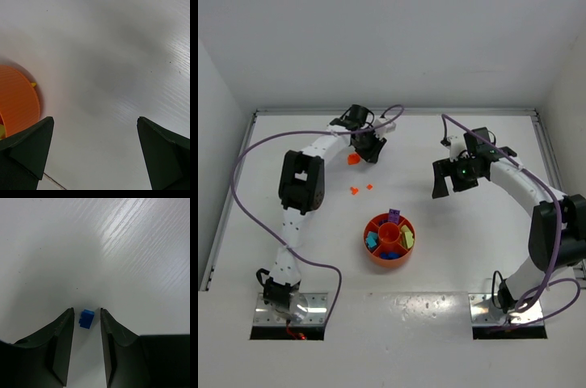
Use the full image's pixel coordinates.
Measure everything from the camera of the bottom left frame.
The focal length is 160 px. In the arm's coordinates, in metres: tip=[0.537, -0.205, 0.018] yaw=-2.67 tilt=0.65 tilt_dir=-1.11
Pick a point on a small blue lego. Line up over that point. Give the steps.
Small blue lego: at (87, 318)
Going straight down, the gripper lands at: (86, 312)
Offset right in the image ≈ 0.000 m
Offset up in the image ≈ -0.006 m
Image right, in the arm's axes = (cos(yaw), sin(yaw)) = (cos(-2.67), sin(-2.67)) = (-0.891, -0.454)
Image up, in the arm's axes = (-sin(yaw), cos(yaw)) = (0.454, -0.891)
Move = offset right × image right + offset up × image up = 0.000 × (-0.891, -0.454) + (-0.006) × (0.454, -0.891) = (-0.003, 0.005) m
Goal = tip + move = (0.537, -0.205) + (-0.003, 0.005) = (0.534, -0.200) m
Distance to move = √((-0.003)² + 0.005²) = 0.006 m
Lined up to begin with (within 0.02 m)? 0.006 < 0.02, so yes
